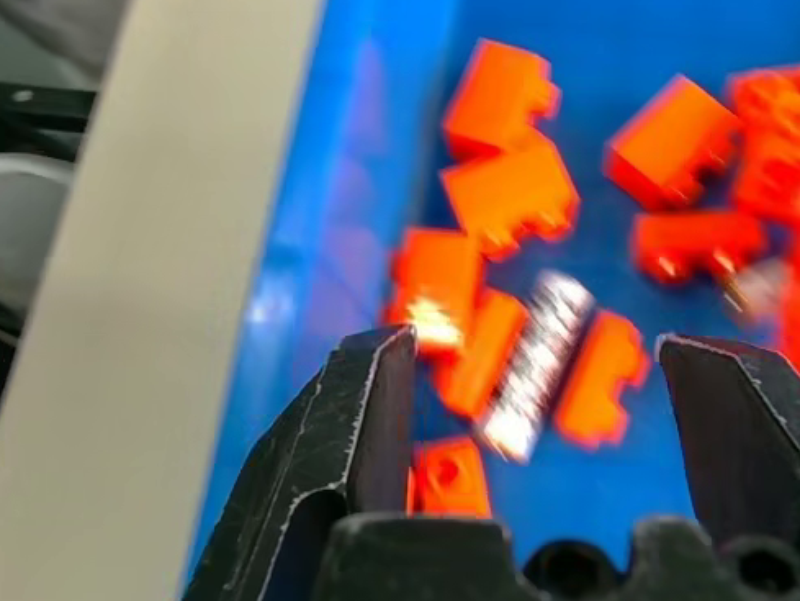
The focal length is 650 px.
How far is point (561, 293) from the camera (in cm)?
15.4
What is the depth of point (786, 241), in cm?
16.1
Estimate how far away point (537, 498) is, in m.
0.149
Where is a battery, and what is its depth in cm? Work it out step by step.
Pixel: (511, 424)
Endpoints: (500, 453), (571, 279)
Size in pixels = sqrt((571 - 500)^2 + (453 - 279)^2) = 188 px
Real size: about 4.5 cm
Depth = focal length * real size / size in pixels = 650 * 4.5 / 188 = 15.6 cm
